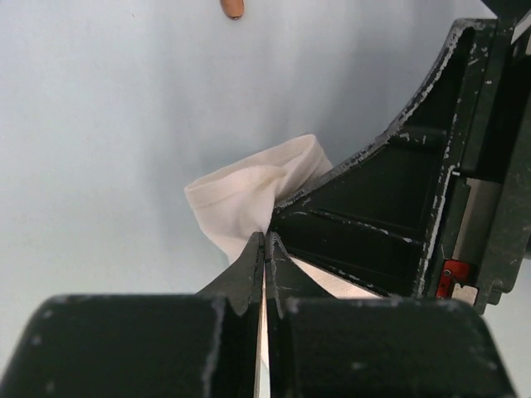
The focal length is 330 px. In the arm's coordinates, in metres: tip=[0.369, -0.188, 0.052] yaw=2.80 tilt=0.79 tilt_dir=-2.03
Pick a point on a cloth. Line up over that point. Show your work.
Cloth: pixel (231, 201)
Spot straight below the gripper: (258, 227)
Error right in the image ≈ -0.015 m
Error up in the image ≈ 0.017 m
Image right, in the arm's axes = (cos(yaw), sin(yaw)) = (cos(2.80), sin(2.80)) = (-0.942, 0.335)
Image up, in the arm's axes = (-sin(yaw), cos(yaw)) = (-0.335, -0.942)
Move = error right × image right + error up × image up = -0.015 × (-0.942, 0.335) + 0.017 × (-0.335, -0.942) = (0.008, -0.021) m
Goal = tip + move = (0.369, -0.188) + (0.008, -0.021) = (0.377, -0.209) m
Distance to move = √(0.008² + (-0.021)²) = 0.022 m
Already lined up (within 0.02 m)? 0.022 ≥ 0.02, so no
